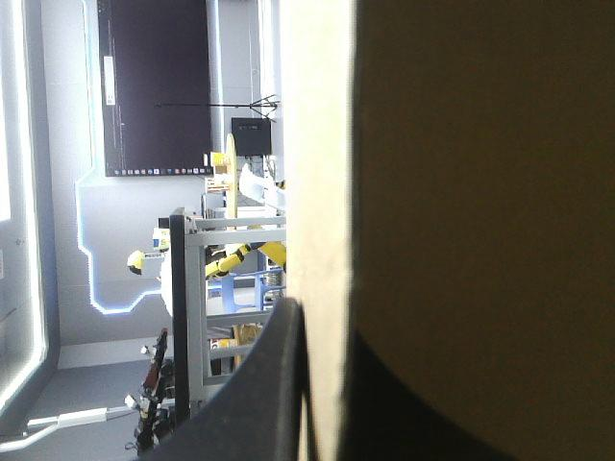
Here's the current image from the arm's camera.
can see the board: yes
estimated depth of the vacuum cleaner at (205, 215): no vacuum cleaner visible
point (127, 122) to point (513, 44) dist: 4.57 meters
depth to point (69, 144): 4.30 meters
